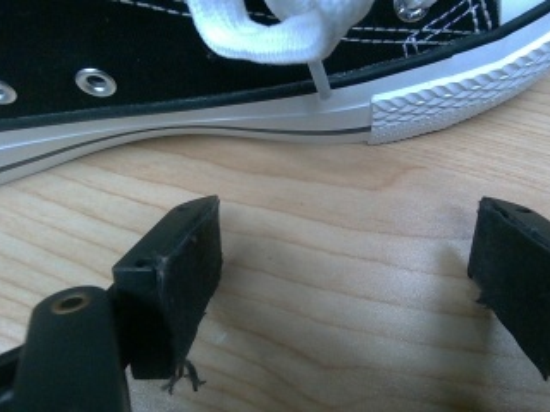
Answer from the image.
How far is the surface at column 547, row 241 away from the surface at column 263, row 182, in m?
0.079m
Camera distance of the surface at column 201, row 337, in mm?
99mm
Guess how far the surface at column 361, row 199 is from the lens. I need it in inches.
4.5in
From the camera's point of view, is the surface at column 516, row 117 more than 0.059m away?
Yes
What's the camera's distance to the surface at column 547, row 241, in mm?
64mm
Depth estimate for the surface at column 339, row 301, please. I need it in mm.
100mm
